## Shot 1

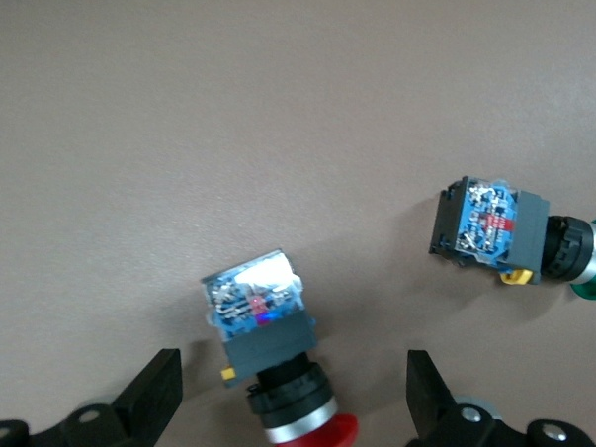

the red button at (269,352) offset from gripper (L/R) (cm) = 1 left
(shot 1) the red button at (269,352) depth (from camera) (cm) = 15
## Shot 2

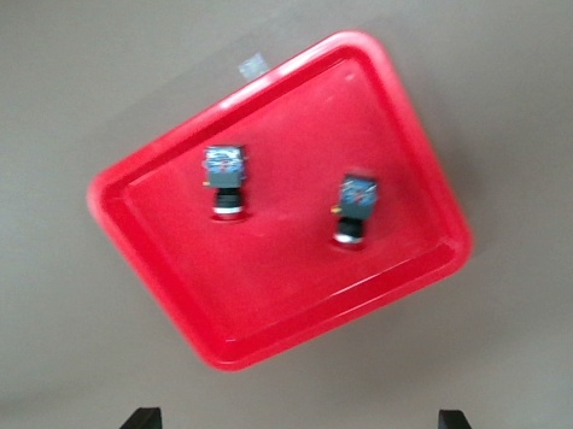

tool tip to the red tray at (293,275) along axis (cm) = 36
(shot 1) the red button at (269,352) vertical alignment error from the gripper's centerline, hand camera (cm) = 1 up
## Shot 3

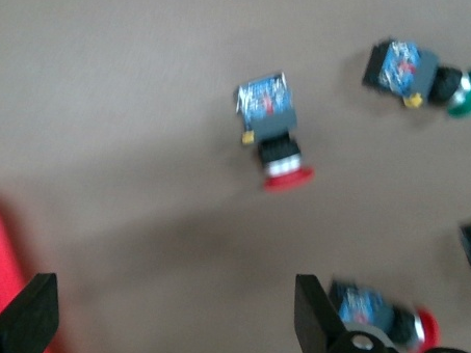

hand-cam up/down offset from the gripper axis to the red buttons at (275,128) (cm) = 5 up
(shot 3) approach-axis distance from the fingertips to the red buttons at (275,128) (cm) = 13
